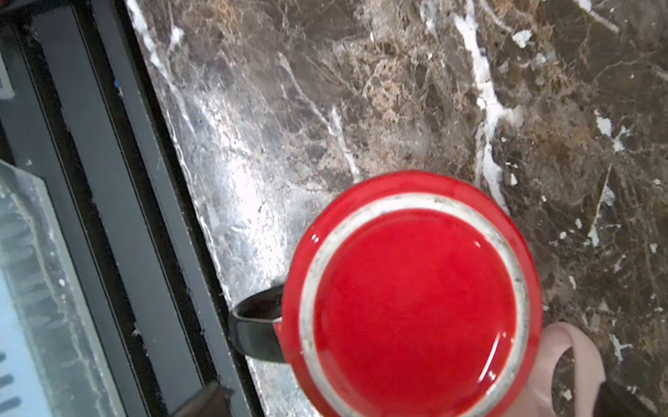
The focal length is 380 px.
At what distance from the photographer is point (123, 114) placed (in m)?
0.213

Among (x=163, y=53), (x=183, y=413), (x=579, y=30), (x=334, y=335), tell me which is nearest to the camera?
(x=183, y=413)

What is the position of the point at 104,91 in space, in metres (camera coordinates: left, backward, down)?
(0.111, -0.214, -0.056)

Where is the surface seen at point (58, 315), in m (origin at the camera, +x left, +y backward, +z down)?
(0.129, -0.217, 0.048)

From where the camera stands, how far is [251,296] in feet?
0.656

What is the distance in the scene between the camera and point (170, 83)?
8.28 inches

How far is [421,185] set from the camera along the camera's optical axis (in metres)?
0.110

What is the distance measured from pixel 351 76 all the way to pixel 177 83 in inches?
3.49

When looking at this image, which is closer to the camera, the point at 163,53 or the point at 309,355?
the point at 309,355

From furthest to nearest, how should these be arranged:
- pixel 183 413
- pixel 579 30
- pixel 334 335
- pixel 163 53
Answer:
pixel 163 53, pixel 579 30, pixel 334 335, pixel 183 413

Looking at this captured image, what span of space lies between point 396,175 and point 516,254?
4.3 cm

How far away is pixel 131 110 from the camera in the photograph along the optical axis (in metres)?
0.213

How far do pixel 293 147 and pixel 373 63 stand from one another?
5.9cm

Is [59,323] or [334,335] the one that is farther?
[59,323]

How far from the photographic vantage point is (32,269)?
218 millimetres

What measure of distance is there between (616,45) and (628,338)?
14.9 centimetres

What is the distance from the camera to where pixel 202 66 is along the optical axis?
0.208 metres

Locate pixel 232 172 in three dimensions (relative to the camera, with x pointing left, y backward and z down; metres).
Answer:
(0.049, -0.207, -0.018)

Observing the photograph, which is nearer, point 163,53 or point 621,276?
point 621,276

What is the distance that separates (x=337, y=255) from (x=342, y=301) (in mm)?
13

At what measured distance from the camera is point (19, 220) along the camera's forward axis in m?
0.218

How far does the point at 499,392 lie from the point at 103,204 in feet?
0.656

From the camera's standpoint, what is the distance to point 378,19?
7.61 inches
